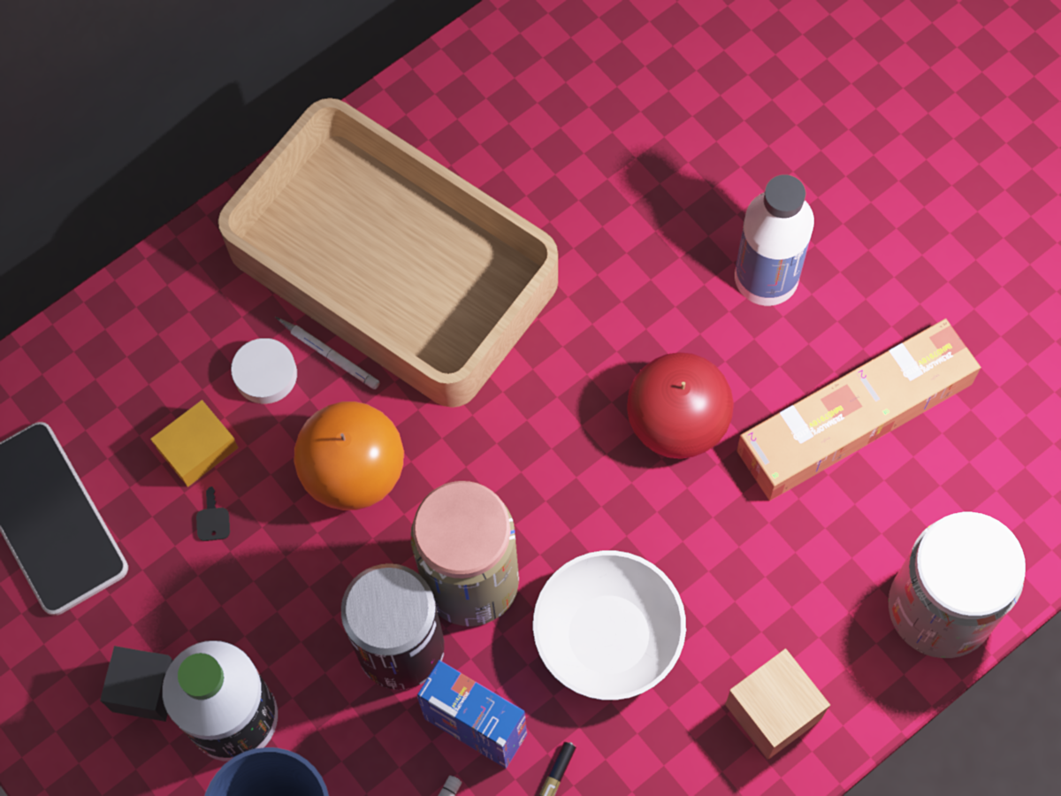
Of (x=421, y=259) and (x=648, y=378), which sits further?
(x=421, y=259)

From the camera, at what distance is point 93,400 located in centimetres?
159.6

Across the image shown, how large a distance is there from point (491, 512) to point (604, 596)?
165 millimetres

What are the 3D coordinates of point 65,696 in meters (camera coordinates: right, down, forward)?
(-0.350, 0.225, 1.513)

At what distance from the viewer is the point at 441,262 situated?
5.343 ft

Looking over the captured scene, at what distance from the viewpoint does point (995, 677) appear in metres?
2.34

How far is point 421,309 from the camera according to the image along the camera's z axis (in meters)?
1.61

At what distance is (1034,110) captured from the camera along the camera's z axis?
167.0cm

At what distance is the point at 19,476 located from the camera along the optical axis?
156.6cm

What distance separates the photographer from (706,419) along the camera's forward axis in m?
1.51

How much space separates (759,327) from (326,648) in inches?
16.81

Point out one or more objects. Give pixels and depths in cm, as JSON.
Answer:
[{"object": "block", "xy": [776, 704], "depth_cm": 144.9}, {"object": "key", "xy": [212, 520], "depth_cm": 155.6}]

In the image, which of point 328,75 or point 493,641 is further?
point 328,75

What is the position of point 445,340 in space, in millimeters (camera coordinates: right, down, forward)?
(-68, -46, 1604)

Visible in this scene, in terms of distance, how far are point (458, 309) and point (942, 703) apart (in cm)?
48.6

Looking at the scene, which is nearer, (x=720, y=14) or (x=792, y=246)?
(x=792, y=246)

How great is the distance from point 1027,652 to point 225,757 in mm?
1185

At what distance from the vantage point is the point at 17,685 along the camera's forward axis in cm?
151.6
